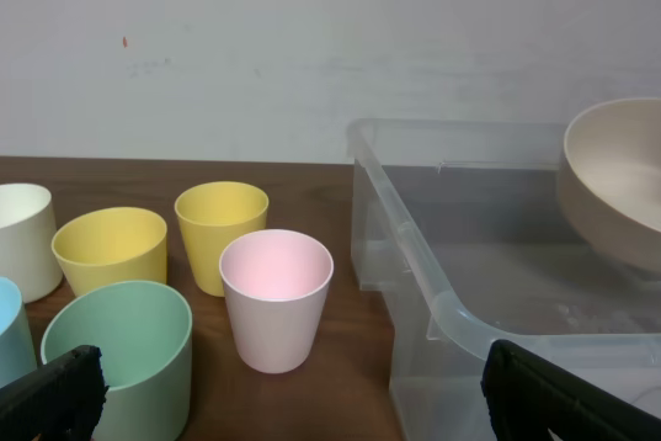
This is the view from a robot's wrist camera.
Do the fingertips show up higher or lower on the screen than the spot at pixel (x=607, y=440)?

higher

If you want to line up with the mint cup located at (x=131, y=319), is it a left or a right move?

left

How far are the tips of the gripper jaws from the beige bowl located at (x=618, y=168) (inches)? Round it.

approx. 15 in

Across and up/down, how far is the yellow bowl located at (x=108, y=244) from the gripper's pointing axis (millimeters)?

left: 142 mm, down: 85 mm

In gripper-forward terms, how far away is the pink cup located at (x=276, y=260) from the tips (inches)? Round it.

approx. 7 in

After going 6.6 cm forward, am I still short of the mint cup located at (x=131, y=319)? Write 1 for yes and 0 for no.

1

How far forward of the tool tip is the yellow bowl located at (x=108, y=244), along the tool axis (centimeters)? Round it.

approx. 21 cm

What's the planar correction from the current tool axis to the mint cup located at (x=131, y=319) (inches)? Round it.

left: 4 in, down: 4 in

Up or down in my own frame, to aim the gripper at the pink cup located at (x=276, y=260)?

down

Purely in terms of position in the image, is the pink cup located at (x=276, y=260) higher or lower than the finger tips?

higher

